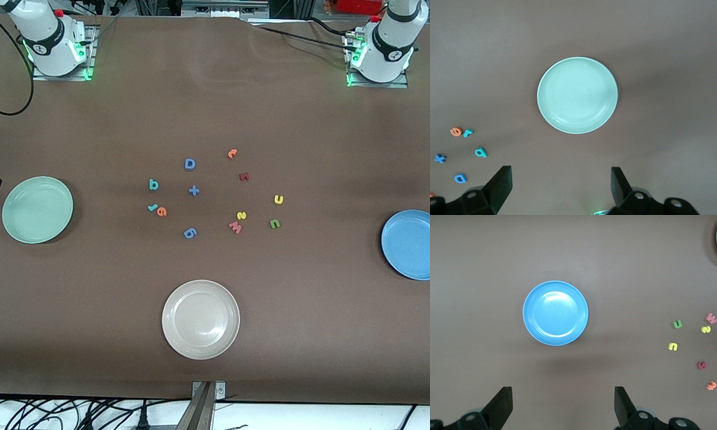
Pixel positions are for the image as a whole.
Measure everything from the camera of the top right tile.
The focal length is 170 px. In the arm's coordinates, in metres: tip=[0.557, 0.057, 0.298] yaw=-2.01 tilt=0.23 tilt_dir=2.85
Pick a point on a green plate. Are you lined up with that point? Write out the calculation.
Green plate: at (577, 94)
Where the gripper would land: (564, 92)
Error right in the picture ≈ 0.032 m
Error up in the picture ≈ -0.008 m
Picture right, in the arm's axes = (cos(yaw), sin(yaw)) = (cos(-2.01), sin(-2.01)) = (-0.425, -0.905)
Picture up, in the arm's axes = (-sin(yaw), cos(yaw)) = (0.905, -0.425)
Move = error right × picture right + error up × picture up = 0.032 × (-0.425, -0.905) + (-0.008) × (0.905, -0.425) = (-0.021, -0.026) m
Target = tip + move = (0.557, 0.057) + (-0.021, -0.026) = (0.536, 0.031) m
Distance to move = √((-0.021)² + (-0.026)²) = 0.033 m
Lined up (within 0.02 m)? 0.033 ≥ 0.02, so no
